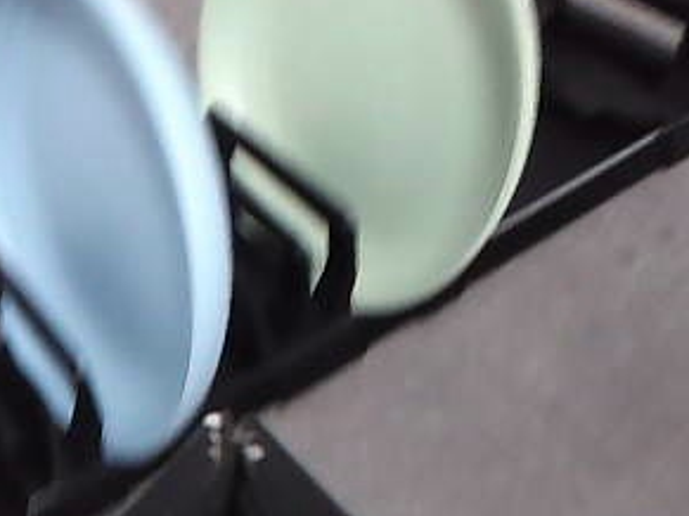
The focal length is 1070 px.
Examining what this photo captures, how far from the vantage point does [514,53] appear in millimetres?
406

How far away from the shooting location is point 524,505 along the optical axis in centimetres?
41.7

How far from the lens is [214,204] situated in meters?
0.336

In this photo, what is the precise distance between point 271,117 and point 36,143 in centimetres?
11.8

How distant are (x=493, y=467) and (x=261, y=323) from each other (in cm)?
11.0

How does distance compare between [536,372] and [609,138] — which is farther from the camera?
[609,138]

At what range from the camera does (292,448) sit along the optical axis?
0.440 m

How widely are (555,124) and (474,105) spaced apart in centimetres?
14.7

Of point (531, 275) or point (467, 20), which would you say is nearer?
point (467, 20)

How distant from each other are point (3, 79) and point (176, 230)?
153 millimetres

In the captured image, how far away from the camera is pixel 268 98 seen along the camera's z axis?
0.508 metres

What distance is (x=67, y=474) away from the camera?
409 mm

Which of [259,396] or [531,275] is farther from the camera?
[531,275]

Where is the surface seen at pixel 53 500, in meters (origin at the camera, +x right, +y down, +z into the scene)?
(-0.112, 0.093, 0.406)

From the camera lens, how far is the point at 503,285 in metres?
0.498

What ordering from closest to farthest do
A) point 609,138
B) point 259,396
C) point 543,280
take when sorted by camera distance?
point 259,396 < point 543,280 < point 609,138

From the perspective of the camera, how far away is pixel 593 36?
22.48 inches

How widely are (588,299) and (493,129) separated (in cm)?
10.8

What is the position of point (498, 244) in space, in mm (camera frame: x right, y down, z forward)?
(69, -6, 496)

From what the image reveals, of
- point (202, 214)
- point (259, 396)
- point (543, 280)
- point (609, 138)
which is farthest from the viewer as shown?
point (609, 138)

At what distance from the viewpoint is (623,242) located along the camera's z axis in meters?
0.510

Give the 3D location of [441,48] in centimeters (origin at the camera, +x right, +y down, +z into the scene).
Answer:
(3.9, -8.5, 44.0)

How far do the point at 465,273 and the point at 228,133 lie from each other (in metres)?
0.124
